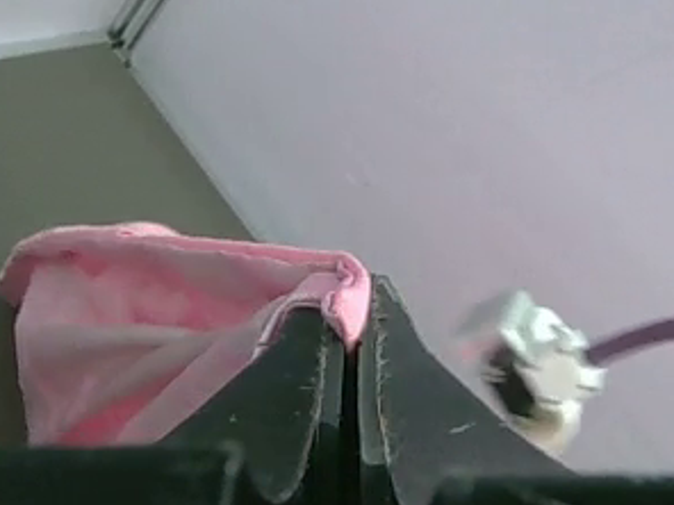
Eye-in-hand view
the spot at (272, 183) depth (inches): 41.0
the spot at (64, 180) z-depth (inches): 34.9
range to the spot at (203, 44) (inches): 41.0
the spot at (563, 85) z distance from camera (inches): 31.9
